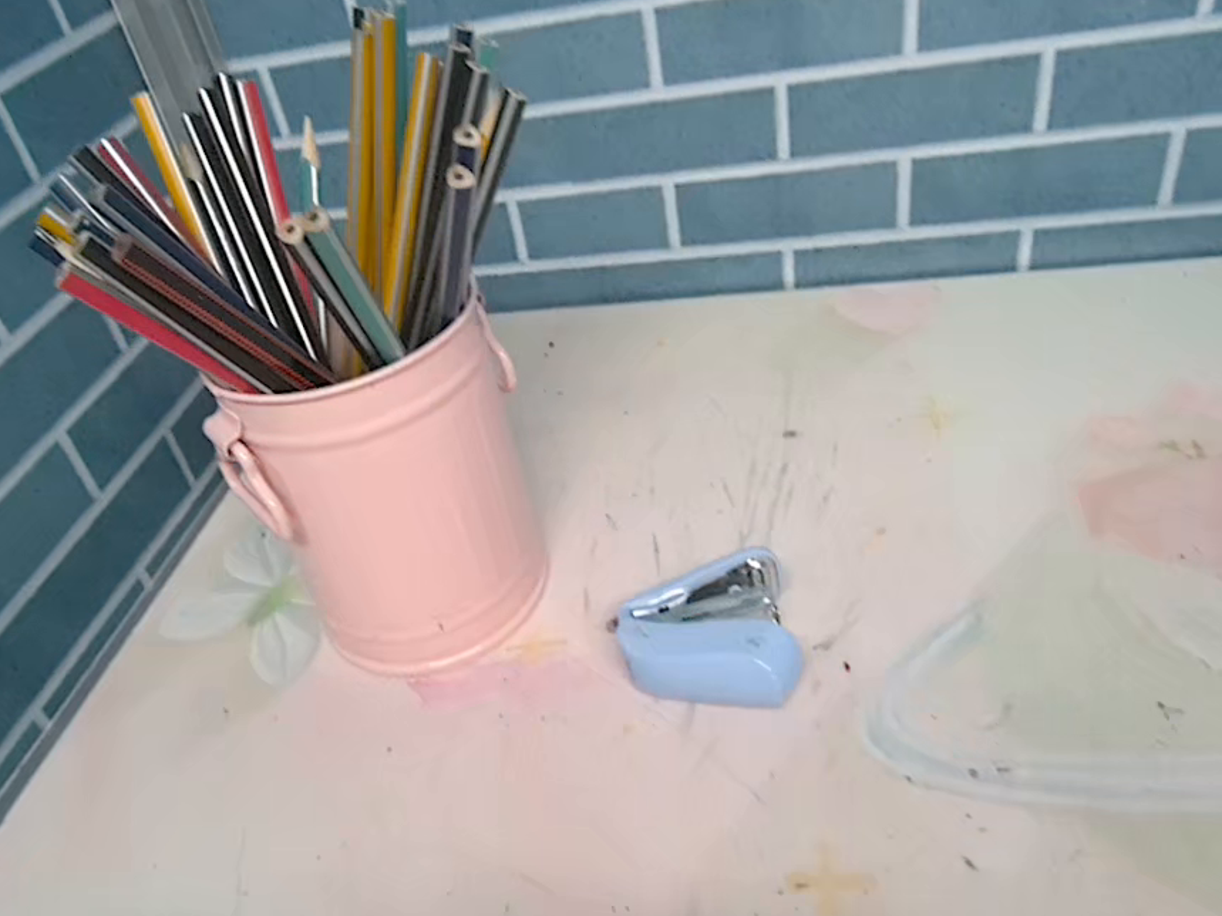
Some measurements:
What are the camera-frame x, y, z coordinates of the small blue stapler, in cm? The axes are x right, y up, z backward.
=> [3.5, -1.9, -31.4]
